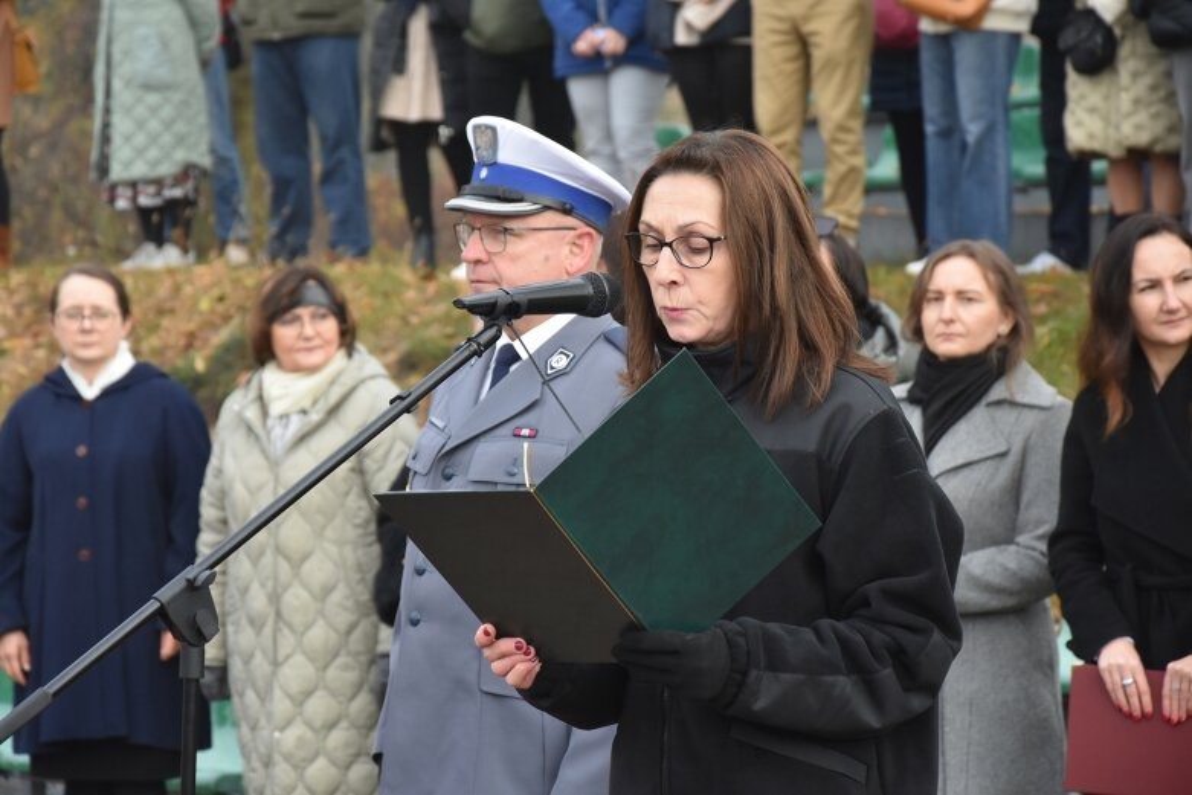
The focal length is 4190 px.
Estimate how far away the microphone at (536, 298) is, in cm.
686.2
